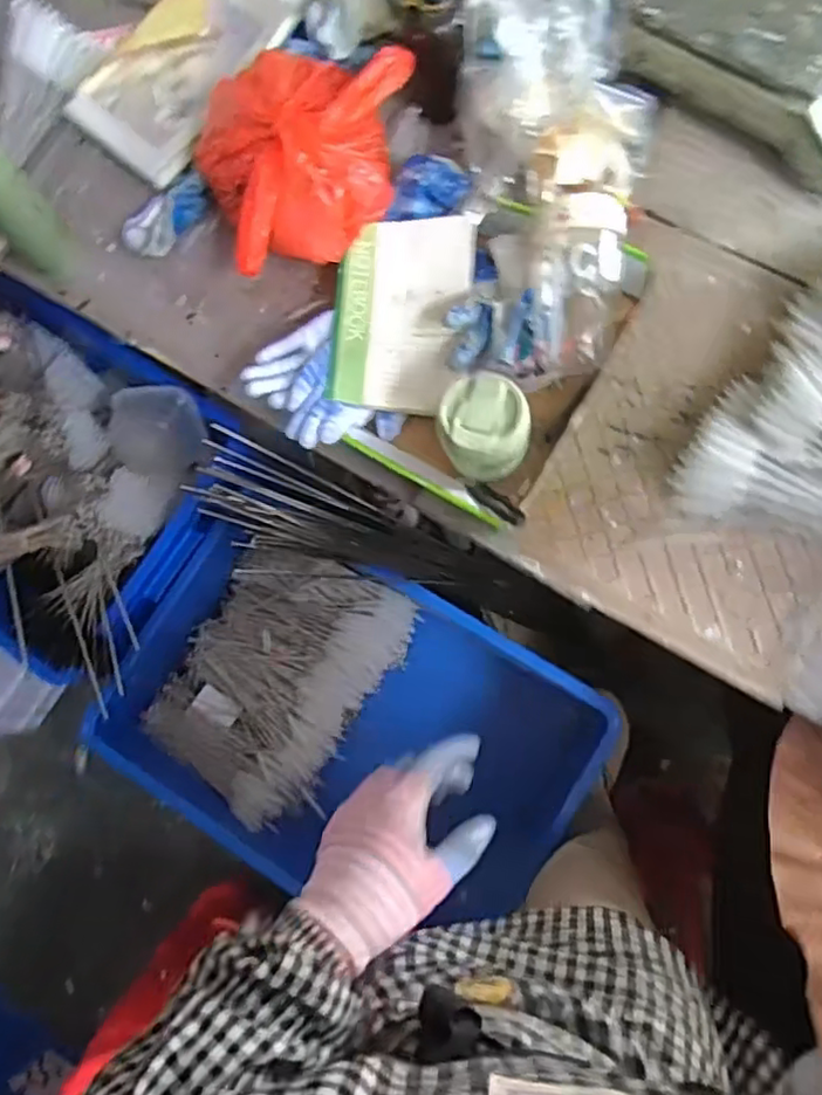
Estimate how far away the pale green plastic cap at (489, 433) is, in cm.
68.1
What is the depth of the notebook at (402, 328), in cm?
75.8
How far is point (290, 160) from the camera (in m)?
0.699
